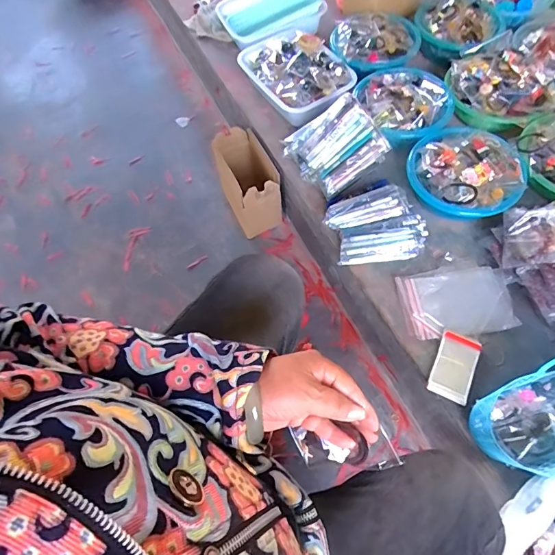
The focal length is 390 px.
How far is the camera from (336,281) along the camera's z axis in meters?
0.895

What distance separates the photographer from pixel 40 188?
127.9 cm

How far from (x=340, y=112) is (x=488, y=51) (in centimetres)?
44.5

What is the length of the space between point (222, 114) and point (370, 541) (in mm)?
1121

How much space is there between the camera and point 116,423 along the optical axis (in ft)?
0.757

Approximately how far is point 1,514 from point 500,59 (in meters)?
1.098

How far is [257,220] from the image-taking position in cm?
100.8

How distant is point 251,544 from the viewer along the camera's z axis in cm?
22.9

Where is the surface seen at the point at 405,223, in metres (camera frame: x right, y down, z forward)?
(0.252, -0.105, 0.762)

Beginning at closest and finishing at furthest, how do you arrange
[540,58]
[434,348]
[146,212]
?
1. [434,348]
2. [540,58]
3. [146,212]

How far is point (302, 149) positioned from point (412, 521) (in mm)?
695

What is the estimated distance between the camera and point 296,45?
0.975 metres

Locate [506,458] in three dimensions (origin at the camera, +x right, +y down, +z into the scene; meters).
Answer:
(0.331, 0.261, 0.563)

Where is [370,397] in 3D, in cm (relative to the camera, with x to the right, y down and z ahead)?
(20.1, 26.0, 84.1)

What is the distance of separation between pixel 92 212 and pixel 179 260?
347 millimetres

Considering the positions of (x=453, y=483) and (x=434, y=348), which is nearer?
(x=453, y=483)

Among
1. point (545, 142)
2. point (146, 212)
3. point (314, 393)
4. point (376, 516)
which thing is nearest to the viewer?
point (314, 393)

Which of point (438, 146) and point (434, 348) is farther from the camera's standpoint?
point (438, 146)

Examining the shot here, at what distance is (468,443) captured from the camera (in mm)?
643

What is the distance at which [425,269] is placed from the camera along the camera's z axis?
2.551 feet

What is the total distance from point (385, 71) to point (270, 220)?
447 millimetres

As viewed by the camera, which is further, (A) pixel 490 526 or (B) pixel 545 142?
(B) pixel 545 142

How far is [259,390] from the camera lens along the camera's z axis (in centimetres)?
30.8
